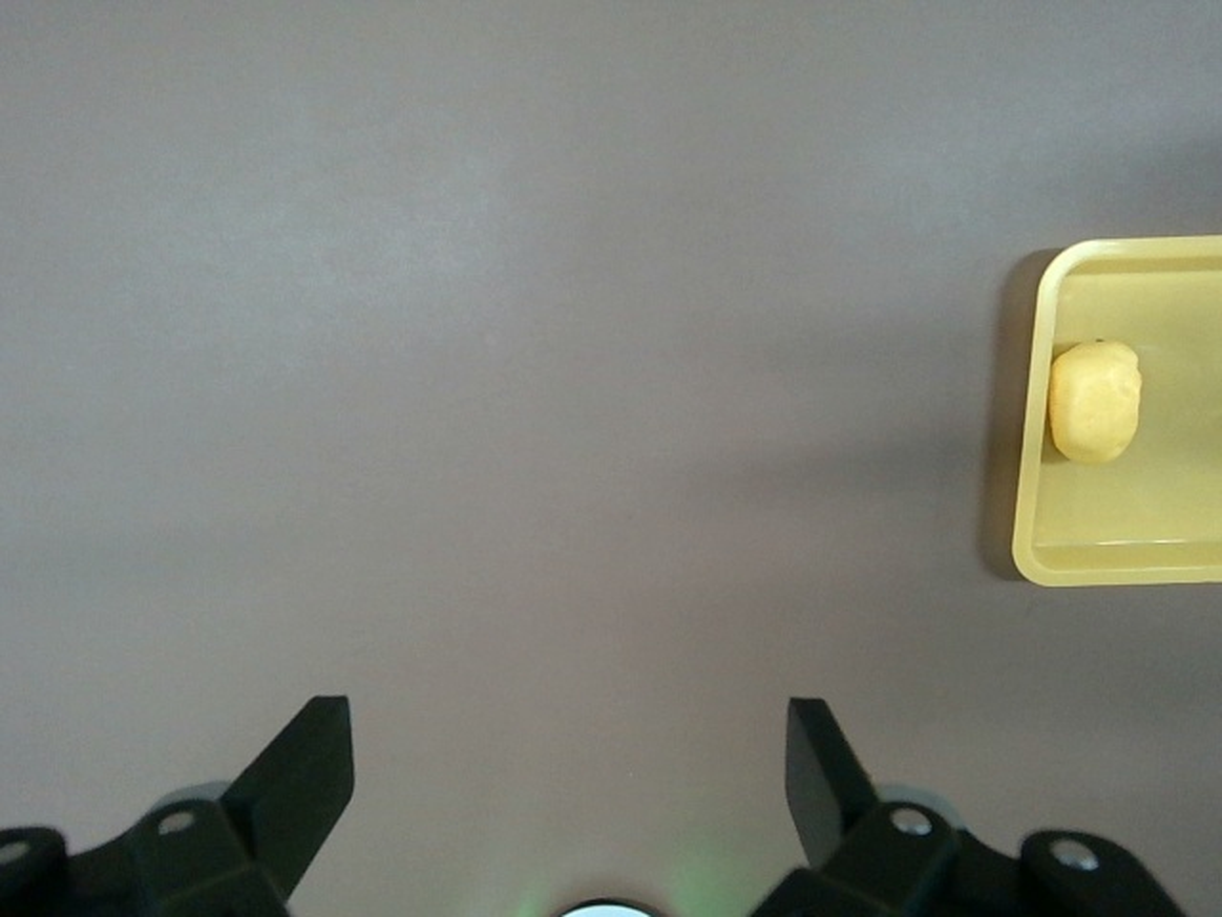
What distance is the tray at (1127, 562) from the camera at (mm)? 583 mm
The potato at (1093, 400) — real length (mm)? 87 mm
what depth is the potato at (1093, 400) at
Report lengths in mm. 523 mm
